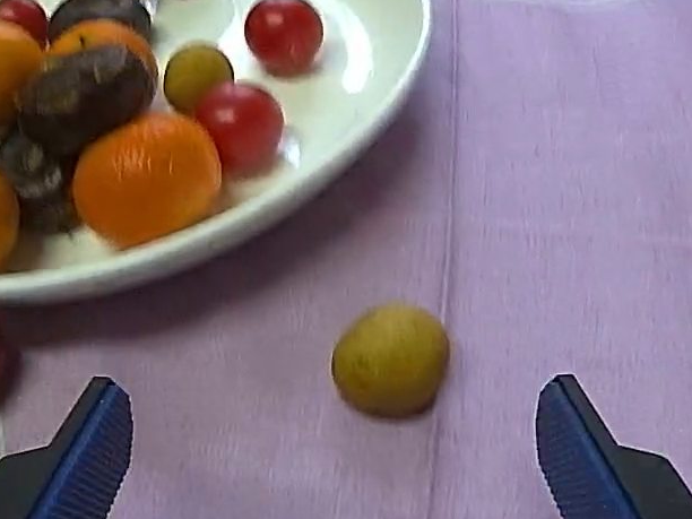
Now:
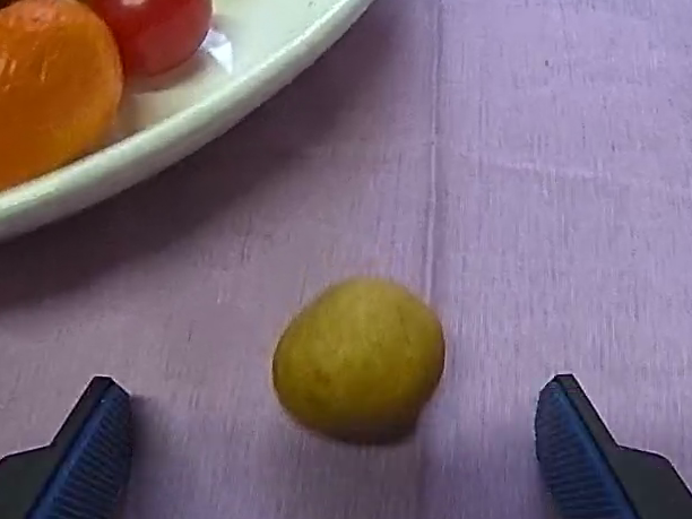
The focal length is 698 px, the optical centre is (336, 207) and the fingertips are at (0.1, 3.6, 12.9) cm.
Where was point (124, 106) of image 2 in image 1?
[223, 191]
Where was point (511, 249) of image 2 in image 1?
[505, 285]
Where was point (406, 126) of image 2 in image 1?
[429, 201]
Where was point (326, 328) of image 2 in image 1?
[367, 335]
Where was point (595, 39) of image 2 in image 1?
[575, 127]
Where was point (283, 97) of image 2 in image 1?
[338, 184]
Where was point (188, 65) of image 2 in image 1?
[267, 161]
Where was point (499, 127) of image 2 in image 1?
[498, 198]
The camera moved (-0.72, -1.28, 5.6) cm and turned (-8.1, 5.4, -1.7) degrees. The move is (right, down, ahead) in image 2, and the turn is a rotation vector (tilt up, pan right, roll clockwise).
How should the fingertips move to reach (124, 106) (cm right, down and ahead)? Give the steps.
Match in image 1: (223, 191)
Lens distortion: too large to triangulate
Depth ≈ 15.3 cm
Right of the camera ≈ -4.8 cm
Down from the camera ≈ -2.3 cm
Offset = (right, down, depth) - fingertips = (-4.8, -2.3, 15.3) - (0.1, 3.6, 12.9) = (-4.9, -5.9, 2.4) cm
Between the fingers? no
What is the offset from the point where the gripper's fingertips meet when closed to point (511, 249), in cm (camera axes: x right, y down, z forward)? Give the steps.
Match in image 1: (505, 285)
Lens distortion: small
Corrected for the turn = (505, 285) rotated by (8.1, -5.4, 1.7) degrees = (435, 189)
Disparity in x = 435 - 511 = -76 px
Pixels from centre = 435 - 336 = 99 px
Depth = (focal length * move right - pixels from centre * move ahead) / disparity = (698 * (-0.72) - 99 * 5.6) / (-76) = (-502.56 - 554.4) / (-76) = -1056.96 / (-76) = 13.9 cm
Right of the camera = (x - centre x) * depth / focal length = (511 - 336) * 13.9 / 698 = 3.5 cm
Down from the camera = (y - centre y) * depth / focal length = (249 - 207) * 13.9 / 698 = 0.8 cm
Offset = (right, down, depth) - fingertips = (3.5, 0.8, 13.9) - (0.1, 3.6, 12.9) = (3.4, -2.8, 1.0) cm
Between the fingers? no
